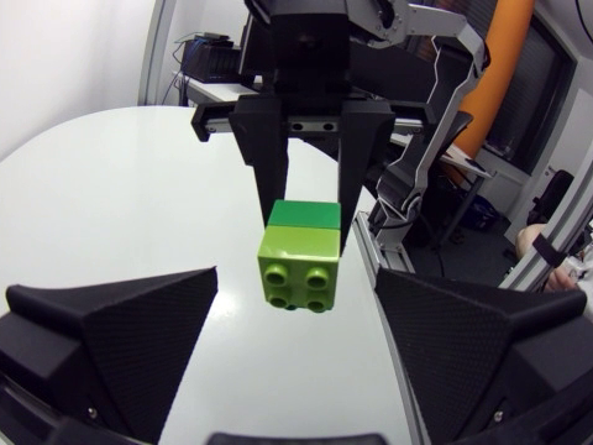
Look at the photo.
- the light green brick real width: 29 mm
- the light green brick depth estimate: 103 mm
